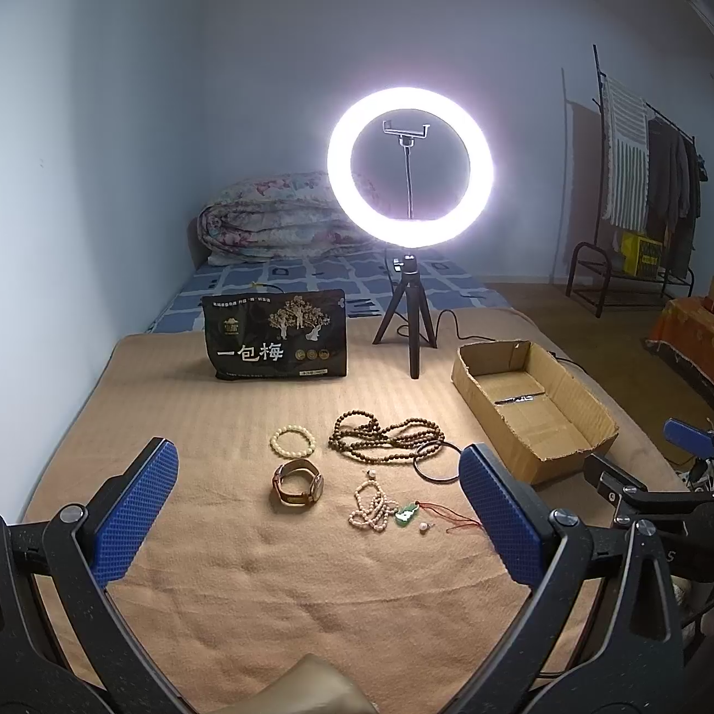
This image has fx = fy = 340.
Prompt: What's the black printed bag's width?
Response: roughly 13.9 cm

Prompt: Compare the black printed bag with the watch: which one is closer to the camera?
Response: the watch

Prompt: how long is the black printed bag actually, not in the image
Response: roughly 23.4 cm

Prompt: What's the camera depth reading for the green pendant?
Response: roughly 33.2 cm

